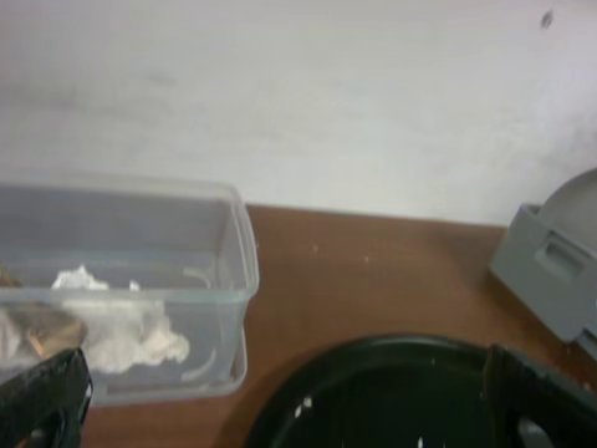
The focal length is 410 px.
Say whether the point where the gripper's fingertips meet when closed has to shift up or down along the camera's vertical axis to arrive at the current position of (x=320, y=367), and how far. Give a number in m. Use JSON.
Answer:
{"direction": "down", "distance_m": 0.090}

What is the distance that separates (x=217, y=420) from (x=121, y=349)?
9.1cm

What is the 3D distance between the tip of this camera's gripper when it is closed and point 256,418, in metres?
0.222

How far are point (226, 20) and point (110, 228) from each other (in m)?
0.298

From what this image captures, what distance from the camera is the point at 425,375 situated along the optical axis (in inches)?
14.84

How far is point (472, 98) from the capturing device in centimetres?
62.3

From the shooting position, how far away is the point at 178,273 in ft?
1.433

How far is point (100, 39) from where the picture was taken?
1.611 ft

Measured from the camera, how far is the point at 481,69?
1.979 feet

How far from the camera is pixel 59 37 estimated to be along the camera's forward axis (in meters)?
0.482

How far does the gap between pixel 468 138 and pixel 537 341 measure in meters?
0.331

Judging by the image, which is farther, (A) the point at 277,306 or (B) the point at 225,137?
(B) the point at 225,137

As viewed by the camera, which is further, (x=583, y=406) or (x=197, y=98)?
(x=197, y=98)

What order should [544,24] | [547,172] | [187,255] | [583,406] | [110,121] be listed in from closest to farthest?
[583,406]
[187,255]
[110,121]
[544,24]
[547,172]

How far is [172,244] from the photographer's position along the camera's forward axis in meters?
0.449

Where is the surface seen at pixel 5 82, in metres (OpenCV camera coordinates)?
(-0.366, -0.176, 0.492)

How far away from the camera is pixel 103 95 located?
1.712 ft

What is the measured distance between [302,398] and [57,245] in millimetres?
299

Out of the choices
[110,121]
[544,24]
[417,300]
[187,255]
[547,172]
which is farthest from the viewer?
[547,172]

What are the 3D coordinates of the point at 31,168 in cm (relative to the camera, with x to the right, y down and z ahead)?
(-36.8, -7.6, 54.5)

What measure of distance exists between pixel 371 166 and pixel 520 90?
10.16 inches

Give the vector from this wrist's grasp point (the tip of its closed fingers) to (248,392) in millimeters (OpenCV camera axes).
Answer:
(-38, 103, 231)

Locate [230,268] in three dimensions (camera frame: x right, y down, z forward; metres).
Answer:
(-0.066, 0.043, 0.390)

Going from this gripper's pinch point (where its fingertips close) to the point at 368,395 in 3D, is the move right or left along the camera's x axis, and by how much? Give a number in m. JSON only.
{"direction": "right", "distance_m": 0.063}

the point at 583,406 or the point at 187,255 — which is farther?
the point at 187,255

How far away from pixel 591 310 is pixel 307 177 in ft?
1.302

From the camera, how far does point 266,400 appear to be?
323mm
